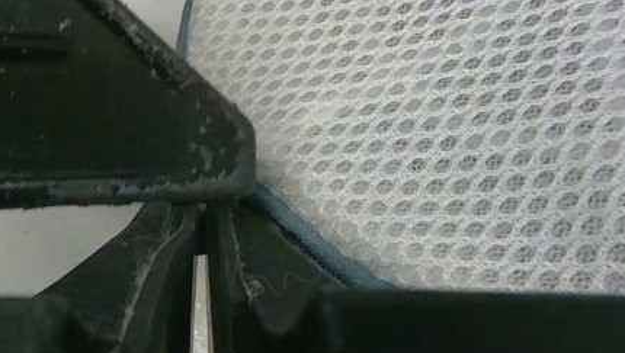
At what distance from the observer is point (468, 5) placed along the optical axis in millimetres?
136

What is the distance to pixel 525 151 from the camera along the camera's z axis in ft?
0.421

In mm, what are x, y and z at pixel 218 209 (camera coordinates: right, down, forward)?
(-17, 6, 116)

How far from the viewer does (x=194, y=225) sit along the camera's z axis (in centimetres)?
10.8

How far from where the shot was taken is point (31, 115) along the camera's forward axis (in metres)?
0.089

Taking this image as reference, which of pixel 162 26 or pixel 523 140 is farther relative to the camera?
pixel 162 26

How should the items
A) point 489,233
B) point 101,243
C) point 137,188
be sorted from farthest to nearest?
1. point 101,243
2. point 489,233
3. point 137,188

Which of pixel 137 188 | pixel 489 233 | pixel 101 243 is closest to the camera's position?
pixel 137 188

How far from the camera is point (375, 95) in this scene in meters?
0.133

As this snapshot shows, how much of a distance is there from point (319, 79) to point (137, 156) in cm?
5.1

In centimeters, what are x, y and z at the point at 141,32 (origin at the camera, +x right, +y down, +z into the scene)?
(-2.7, -2.3, 9.5)

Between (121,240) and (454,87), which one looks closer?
(121,240)

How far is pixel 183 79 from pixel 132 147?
1.4 centimetres

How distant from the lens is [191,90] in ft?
0.329

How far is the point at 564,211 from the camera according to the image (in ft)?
0.422

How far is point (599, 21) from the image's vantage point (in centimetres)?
13.2

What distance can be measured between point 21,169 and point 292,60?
0.066 meters

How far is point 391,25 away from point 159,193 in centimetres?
6.6

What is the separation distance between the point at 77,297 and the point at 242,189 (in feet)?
0.117

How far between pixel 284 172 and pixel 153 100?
3.8 cm

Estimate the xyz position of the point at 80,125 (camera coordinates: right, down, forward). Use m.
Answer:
(-0.035, -0.008, 0.092)

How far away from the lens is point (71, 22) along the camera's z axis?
92 mm

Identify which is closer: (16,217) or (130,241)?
(130,241)
